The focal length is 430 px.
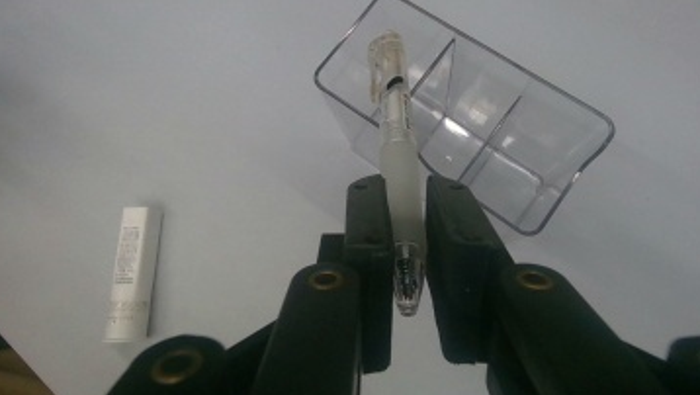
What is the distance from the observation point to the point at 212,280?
29.8 centimetres

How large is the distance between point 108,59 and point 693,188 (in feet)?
1.443

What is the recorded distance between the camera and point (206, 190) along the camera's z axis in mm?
313

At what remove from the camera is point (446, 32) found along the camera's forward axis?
199mm

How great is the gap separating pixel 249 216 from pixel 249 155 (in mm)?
45

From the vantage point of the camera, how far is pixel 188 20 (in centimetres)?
34.6

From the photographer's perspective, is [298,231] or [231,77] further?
[231,77]

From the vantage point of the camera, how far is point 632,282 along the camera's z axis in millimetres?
257

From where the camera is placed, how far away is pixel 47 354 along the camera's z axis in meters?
0.305

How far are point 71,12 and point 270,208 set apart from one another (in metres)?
0.258

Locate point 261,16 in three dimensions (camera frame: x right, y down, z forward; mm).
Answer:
(-71, -145, 336)

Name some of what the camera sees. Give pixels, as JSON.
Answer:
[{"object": "clear divided plastic organiser", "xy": [540, 157]}, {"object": "slim frosted-clear plastic pen", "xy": [399, 157]}]

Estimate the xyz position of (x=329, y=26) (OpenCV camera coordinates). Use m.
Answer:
(-0.016, -0.133, 0.325)

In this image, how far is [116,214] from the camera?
0.320 metres

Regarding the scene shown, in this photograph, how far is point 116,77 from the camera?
0.346m

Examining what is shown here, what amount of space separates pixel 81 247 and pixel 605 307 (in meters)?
0.361

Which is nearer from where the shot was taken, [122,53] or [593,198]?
[593,198]

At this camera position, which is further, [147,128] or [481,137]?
[147,128]
